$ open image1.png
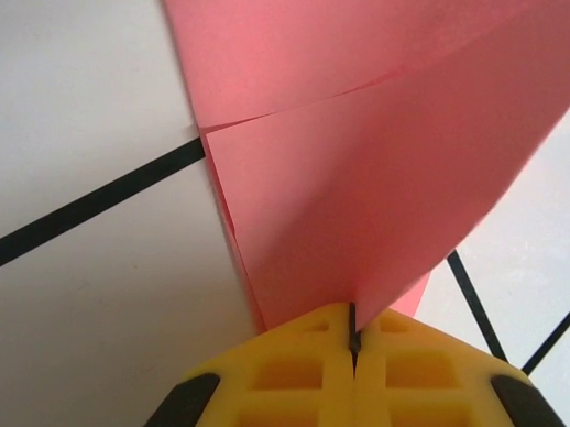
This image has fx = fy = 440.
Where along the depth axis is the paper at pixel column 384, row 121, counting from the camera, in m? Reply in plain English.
It's roughly 0.104 meters from the lens.
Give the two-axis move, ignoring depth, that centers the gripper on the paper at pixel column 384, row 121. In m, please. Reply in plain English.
Translate 0.007 meters to the right and 0.036 meters up.
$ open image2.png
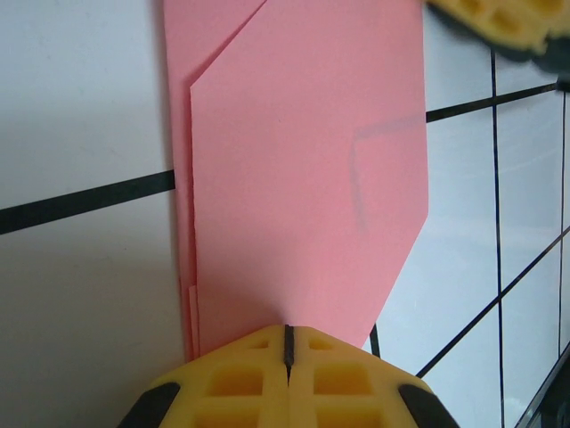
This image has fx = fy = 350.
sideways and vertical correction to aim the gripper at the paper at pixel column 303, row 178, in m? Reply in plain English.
It needs 0.004 meters to the right and 0.039 meters up.
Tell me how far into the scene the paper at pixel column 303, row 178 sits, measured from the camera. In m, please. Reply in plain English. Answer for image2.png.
I'd estimate 0.095 meters.
